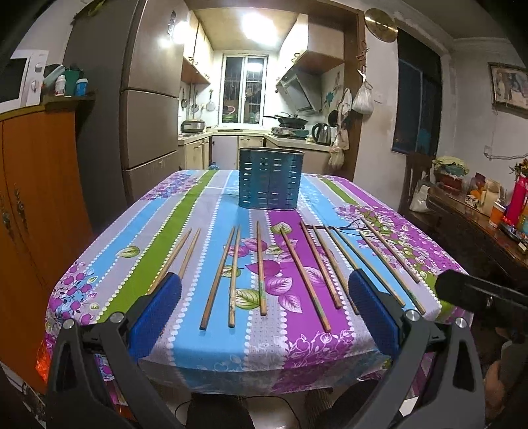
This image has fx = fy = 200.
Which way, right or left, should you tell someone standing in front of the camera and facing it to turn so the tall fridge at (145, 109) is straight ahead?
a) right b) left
a
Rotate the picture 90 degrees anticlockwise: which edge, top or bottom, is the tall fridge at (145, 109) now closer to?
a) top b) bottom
b
